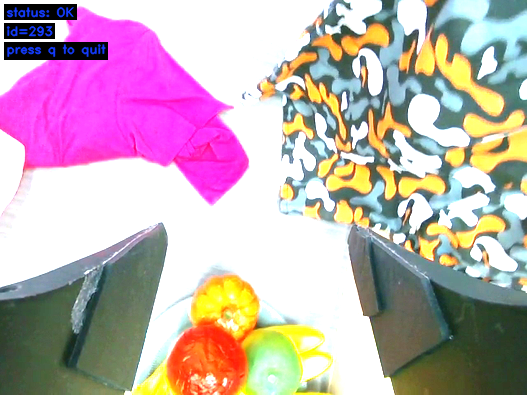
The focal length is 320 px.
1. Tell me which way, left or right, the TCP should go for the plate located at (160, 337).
Left.
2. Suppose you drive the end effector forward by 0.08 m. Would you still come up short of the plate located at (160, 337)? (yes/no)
No.
